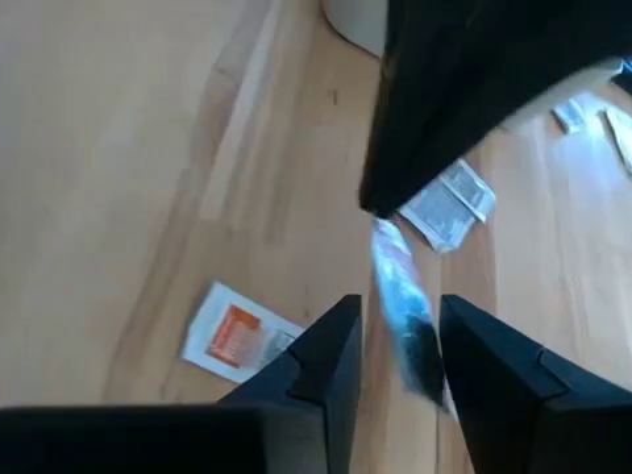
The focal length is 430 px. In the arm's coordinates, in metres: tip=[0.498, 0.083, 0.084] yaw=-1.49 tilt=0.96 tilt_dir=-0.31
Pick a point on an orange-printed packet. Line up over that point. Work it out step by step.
Orange-printed packet: pixel (240, 335)
Spot straight below the gripper: (406, 309)
Offset right in the picture ~ -0.022 m
Offset up in the picture ~ 0.011 m, after correcting for the viewing angle (in raw pixels, the point is below the landing spot)
Picture right, in the arm's axes = (cos(yaw), sin(yaw)) = (cos(-1.49), sin(-1.49)) = (0.081, -0.997)
Picture up, in the arm's axes = (-sin(yaw), cos(yaw)) = (0.997, 0.081)
Move = offset right * picture right + offset up * picture up = -0.022 * (0.081, -0.997) + 0.011 * (0.997, 0.081) = (0.009, 0.023) m
New position = tip + move = (0.498, 0.083) + (0.009, 0.023) = (0.507, 0.106) m
Distance to move = sqrt(0.009**2 + 0.023**2) = 0.025 m
Lined up to begin with (within 0.02 m)? 0.025 >= 0.02, so no
